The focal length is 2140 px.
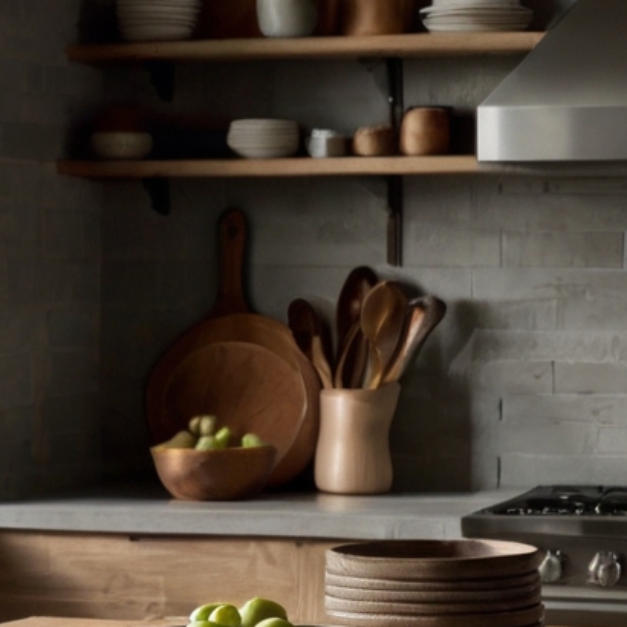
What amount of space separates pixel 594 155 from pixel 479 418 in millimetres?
916

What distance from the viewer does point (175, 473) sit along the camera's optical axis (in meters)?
4.69

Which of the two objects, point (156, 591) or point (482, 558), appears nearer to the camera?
point (482, 558)

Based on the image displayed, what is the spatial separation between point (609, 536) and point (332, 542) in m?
0.55

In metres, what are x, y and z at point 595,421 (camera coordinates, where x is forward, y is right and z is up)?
(5.03, 0.66, -0.25)

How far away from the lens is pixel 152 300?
5.34 metres

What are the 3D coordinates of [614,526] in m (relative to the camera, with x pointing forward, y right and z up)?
(4.22, 0.59, -0.42)

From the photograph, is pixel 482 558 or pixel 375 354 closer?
pixel 482 558

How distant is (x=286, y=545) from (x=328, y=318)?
956 mm

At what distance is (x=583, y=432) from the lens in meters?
5.03

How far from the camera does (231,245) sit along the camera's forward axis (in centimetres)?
523

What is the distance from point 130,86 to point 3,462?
41.3 inches

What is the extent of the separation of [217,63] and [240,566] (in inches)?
56.9

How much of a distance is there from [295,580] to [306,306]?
972 mm

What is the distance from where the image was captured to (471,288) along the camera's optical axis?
5.11 m

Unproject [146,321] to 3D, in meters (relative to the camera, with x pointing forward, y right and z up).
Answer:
(5.34, -0.42, -0.02)

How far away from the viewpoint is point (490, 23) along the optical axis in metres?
4.84

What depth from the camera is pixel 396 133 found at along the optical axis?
5007mm

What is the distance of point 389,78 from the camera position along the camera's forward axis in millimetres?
5130

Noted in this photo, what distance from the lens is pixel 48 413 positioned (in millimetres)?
5092
